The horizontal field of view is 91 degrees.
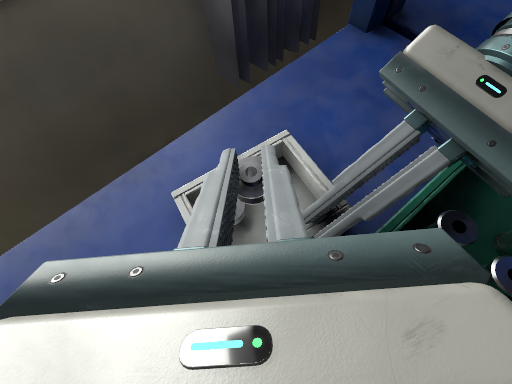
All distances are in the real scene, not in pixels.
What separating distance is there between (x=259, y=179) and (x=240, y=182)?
0.018 metres

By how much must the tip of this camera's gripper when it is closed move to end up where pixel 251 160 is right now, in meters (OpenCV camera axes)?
(0.001, -0.002, 0.014)

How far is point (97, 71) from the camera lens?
688 millimetres

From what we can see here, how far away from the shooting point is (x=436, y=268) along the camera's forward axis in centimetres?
6.4

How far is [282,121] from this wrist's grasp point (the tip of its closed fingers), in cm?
15.7

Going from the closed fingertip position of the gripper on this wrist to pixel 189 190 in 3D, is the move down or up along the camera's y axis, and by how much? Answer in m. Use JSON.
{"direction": "down", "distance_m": 0.024}

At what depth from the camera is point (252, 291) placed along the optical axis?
64 mm

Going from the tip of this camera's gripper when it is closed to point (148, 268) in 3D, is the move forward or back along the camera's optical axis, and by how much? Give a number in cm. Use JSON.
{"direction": "back", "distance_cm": 13.1}

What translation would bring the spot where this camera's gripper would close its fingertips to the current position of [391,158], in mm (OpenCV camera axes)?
(118, -2, 4)

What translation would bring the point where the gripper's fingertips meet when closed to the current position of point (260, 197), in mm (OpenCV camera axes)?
(9, 31, 12)

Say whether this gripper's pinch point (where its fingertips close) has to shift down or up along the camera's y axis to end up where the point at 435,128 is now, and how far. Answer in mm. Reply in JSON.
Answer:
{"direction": "up", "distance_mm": 24}

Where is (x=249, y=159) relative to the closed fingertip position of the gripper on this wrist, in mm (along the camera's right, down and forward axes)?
(-1, -3, 15)

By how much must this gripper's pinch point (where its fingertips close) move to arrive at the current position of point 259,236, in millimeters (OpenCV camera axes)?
(9, 74, 69)

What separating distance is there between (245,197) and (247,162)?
2.9cm

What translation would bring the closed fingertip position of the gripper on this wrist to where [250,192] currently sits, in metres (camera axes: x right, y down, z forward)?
(0.000, 0.026, 0.002)

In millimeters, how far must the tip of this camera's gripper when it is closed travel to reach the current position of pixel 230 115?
169

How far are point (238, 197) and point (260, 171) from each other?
33mm

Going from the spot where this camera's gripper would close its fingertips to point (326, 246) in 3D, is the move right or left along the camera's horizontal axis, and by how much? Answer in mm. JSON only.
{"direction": "right", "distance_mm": 26}

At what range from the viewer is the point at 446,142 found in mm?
184

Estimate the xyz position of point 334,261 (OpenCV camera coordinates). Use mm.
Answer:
(22, 19, 70)
